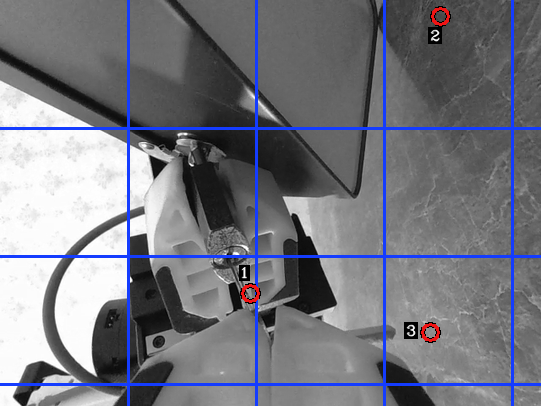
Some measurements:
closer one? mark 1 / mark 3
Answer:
Mark 1.
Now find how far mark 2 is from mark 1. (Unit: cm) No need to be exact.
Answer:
14 cm.
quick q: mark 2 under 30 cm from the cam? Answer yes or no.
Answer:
Yes.
